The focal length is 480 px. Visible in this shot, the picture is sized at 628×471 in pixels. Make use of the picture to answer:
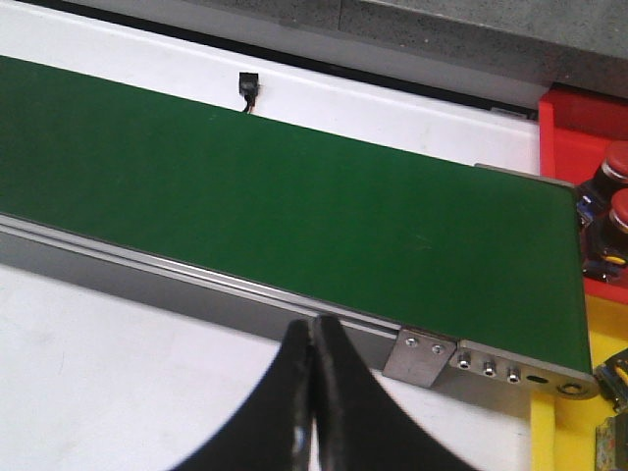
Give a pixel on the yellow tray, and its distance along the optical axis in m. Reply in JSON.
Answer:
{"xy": [558, 443], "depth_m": 0.313}

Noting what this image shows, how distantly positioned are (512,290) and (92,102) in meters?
0.341

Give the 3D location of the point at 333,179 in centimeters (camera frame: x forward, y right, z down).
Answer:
(35.4, 1.6, -3.3)

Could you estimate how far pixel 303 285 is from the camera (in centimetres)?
29.6

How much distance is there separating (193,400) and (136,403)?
3.6 cm

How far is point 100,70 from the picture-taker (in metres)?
0.528

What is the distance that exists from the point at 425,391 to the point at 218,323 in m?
0.153

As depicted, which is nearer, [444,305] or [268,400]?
[268,400]

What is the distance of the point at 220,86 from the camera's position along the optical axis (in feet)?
1.717

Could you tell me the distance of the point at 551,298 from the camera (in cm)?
30.2

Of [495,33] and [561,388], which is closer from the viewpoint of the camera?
[561,388]

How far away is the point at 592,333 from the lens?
0.365m

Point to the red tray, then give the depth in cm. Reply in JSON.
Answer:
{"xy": [575, 127], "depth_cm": 50.7}

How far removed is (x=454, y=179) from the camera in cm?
36.2

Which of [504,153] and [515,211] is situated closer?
[515,211]

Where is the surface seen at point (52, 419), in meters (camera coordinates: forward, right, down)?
(0.305, -0.162, 0.122)

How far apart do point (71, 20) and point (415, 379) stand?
56.1cm

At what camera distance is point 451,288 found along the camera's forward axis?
302 mm

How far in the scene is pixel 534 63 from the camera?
18.27 inches
